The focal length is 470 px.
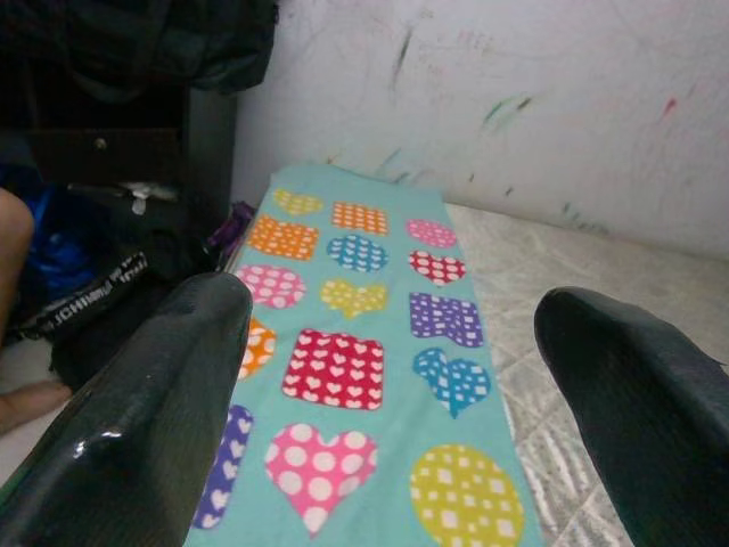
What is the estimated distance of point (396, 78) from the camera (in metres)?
1.175

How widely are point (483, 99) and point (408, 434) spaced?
3.103 ft

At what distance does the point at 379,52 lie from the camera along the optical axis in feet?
3.754

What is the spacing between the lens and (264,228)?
35.86 inches

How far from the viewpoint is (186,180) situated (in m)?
0.933

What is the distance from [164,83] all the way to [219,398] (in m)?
0.888

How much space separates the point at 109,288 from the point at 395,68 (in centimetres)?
85.6

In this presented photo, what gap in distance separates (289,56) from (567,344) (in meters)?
1.210

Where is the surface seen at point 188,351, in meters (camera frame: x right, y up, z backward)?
(-0.027, -0.012, -0.067)

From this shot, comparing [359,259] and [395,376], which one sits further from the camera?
[359,259]

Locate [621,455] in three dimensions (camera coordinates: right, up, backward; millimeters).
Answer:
(40, -29, -73)

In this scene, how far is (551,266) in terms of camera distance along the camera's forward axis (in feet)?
3.640

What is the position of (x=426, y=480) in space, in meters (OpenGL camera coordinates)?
(0.063, -0.236, -0.520)

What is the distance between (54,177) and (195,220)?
0.275m

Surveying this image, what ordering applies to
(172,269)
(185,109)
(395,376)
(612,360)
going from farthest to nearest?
1. (172,269)
2. (185,109)
3. (395,376)
4. (612,360)

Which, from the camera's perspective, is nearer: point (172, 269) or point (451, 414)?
point (451, 414)

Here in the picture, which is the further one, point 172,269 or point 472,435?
point 172,269

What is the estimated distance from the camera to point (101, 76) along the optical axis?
810 millimetres

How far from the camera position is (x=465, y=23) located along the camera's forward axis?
111.6cm

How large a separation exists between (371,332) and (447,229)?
1.599ft

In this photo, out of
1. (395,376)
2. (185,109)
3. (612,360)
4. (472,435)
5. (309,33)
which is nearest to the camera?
(612,360)

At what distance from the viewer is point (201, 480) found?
0.078 meters

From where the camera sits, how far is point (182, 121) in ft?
2.828
